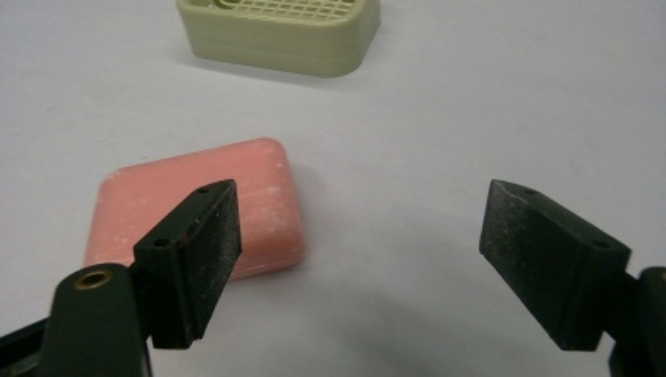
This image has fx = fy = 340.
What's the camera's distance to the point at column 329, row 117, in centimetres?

19.0 centimetres

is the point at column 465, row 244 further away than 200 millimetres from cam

no

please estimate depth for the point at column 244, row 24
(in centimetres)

20.1 centimetres

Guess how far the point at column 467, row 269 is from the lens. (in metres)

0.134 metres

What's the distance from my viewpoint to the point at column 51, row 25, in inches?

10.8 inches

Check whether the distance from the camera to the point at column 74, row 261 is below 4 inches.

no

